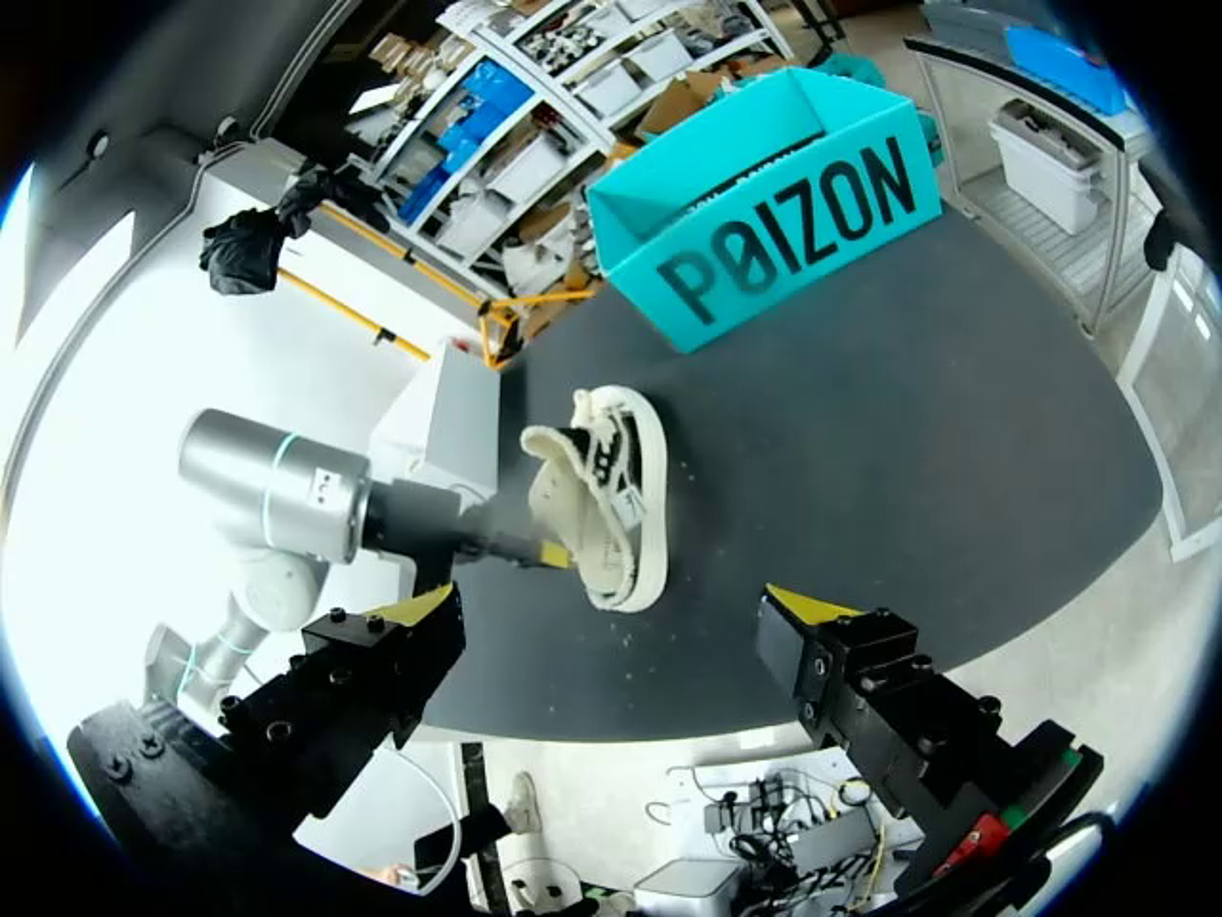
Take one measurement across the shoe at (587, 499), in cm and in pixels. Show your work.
Physical size ≈ 14.2 cm
Opposite edges: (530, 501), (664, 498)
Apparent size = √((664 − 530)² + (501 − 498)²) = 134 px
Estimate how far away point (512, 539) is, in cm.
34.5
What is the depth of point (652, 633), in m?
0.37
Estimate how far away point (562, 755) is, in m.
1.16
